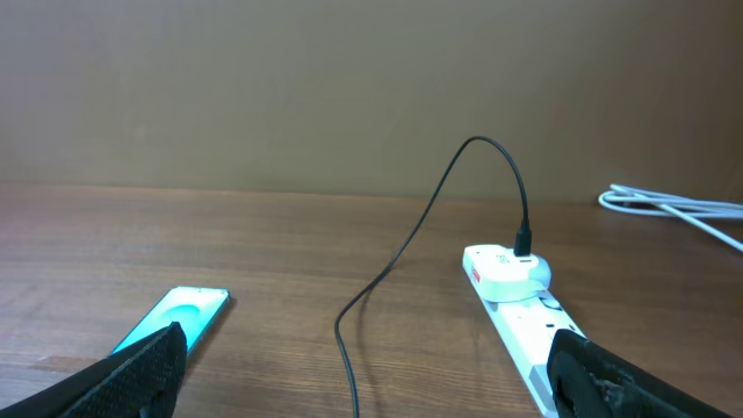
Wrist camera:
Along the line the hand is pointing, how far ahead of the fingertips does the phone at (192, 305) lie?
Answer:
0.22 meters
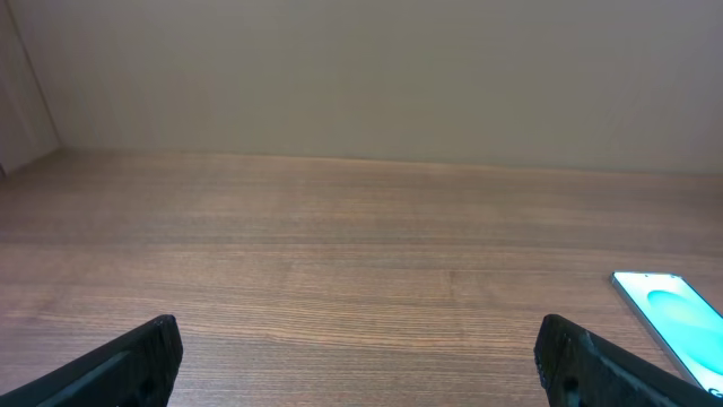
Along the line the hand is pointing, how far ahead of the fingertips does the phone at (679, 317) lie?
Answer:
0.17 meters
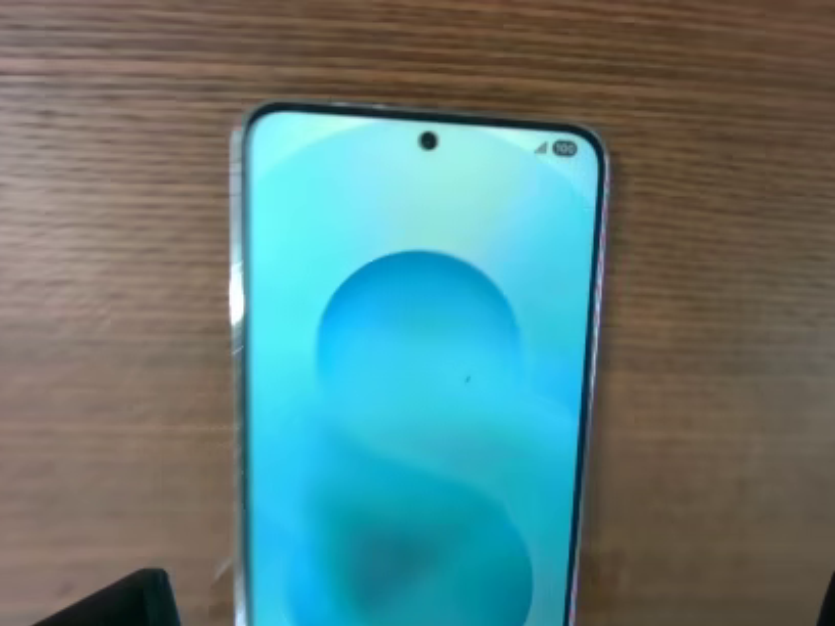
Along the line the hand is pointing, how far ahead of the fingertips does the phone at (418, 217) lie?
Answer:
0.05 meters
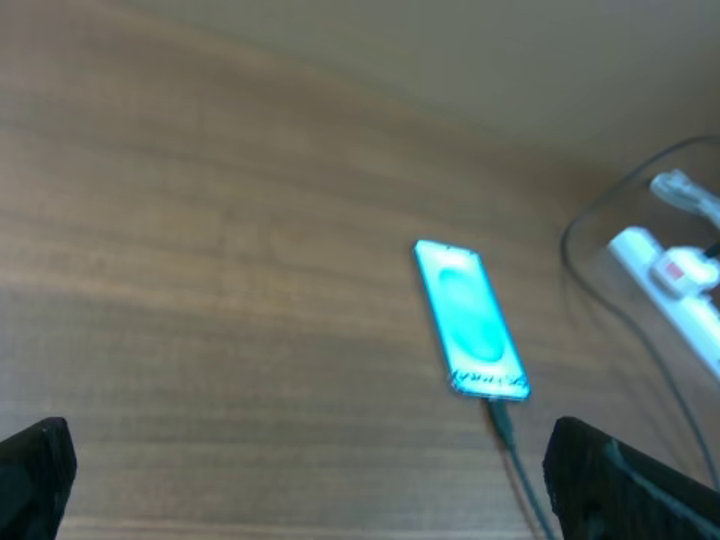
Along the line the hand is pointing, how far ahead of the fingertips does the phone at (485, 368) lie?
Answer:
0.22 meters
